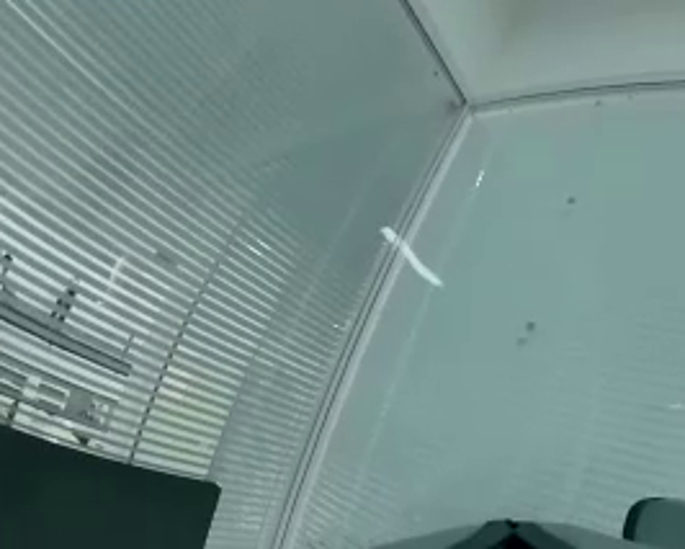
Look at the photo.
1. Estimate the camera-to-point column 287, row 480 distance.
Roughly 93.1 centimeters.
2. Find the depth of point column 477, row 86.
Approximately 139.0 centimeters.
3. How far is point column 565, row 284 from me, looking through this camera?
73.9 centimeters.
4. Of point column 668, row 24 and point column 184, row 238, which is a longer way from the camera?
Point column 668, row 24 lies farther out.
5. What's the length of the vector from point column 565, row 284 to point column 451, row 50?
It comes to 93.4 centimeters.
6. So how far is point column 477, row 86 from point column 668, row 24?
Estimated: 75.3 centimeters.
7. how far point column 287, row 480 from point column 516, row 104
I get 132.9 centimeters.
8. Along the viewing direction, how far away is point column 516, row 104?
I'd say 120.2 centimeters.
